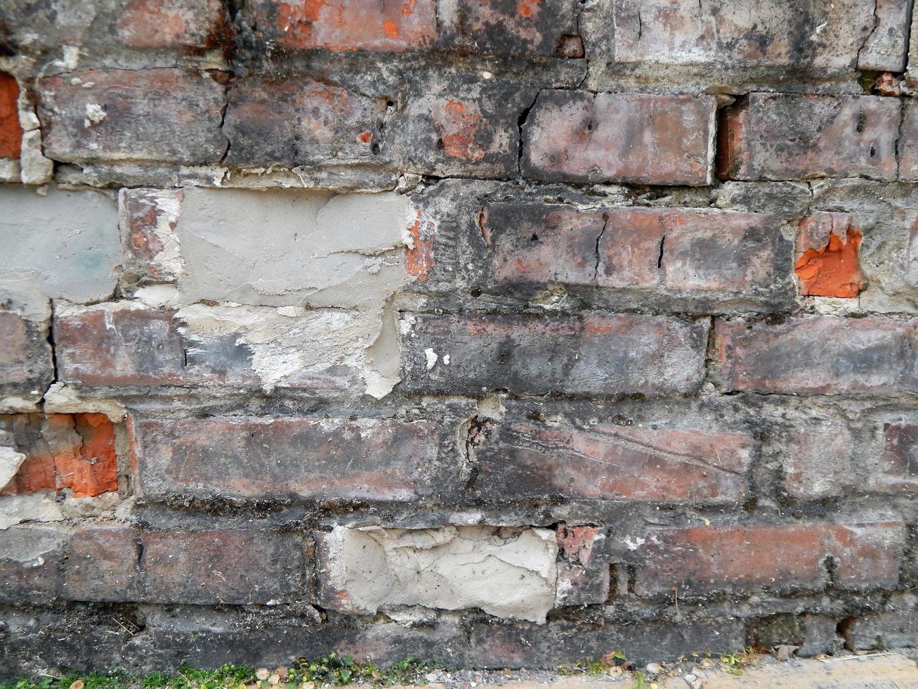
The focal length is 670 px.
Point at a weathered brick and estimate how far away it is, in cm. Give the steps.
Location: (208, 346)
Edges: (57, 344), (368, 344)
Size in the image = 368 - 57 = 311 px
Real size ~ 22.1 cm
Depth = focal length * real size / size in the image = 670 * 22.1 / 311 = 47.6 cm
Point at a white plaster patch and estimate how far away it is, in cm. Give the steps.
Location: (441, 569)
Edges: (323, 567), (556, 572)
Size in the image = sqrt((556 - 323)**2 + (572 - 567)**2) = 233 px
Real size ~ 17.7 cm
Depth = focal length * real size / size in the image = 670 * 17.7 / 233 = 50.9 cm
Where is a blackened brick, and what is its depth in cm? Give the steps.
Location: (284, 458)
Edges: (135, 458), (435, 455)
Size in the image = sqrt((435 - 135)**2 + (458 - 455)**2) = 300 px
Real size ~ 21.9 cm
Depth = focal length * real size / size in the image = 670 * 21.9 / 300 = 48.9 cm
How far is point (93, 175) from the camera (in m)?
0.457
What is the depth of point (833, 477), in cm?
50.0
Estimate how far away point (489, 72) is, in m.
0.459
